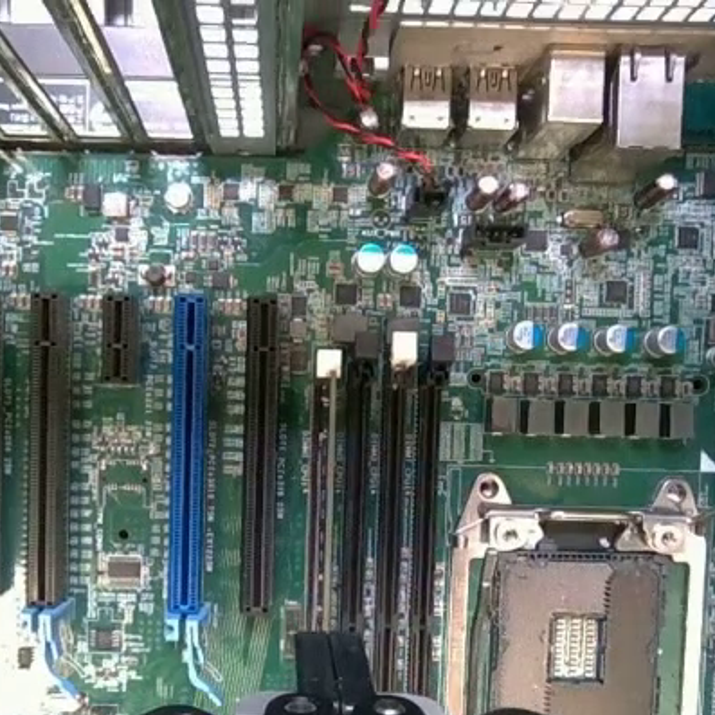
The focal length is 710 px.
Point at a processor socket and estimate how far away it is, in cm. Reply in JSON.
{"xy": [577, 640], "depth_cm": 20.9}
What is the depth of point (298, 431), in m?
0.208
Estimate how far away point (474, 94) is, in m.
0.189
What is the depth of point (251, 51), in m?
0.147
